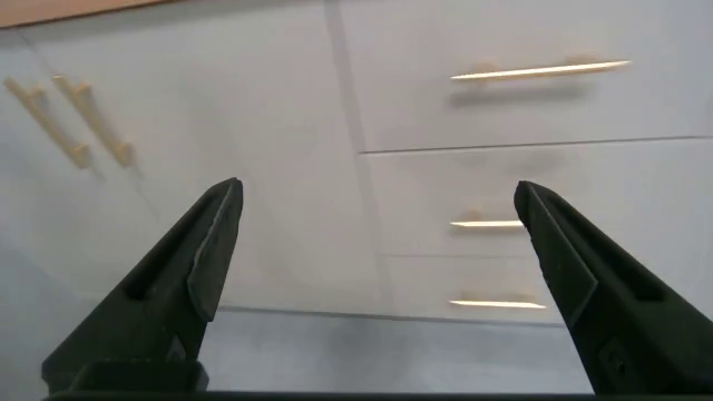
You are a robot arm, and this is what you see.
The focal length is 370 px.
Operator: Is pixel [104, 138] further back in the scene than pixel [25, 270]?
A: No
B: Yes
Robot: A
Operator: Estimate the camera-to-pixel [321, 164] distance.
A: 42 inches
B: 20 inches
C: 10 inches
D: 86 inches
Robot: B
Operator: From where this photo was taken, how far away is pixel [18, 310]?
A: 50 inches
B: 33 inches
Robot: B
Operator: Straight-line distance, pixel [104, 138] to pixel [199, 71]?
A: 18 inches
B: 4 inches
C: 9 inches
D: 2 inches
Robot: C
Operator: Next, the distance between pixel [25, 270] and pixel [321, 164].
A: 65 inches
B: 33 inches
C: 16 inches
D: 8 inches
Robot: B
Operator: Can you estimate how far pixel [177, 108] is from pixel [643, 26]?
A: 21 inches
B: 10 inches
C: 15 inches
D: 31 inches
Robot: A
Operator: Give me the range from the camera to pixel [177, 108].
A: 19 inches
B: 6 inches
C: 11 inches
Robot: A
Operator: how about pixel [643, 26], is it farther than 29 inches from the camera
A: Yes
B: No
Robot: B
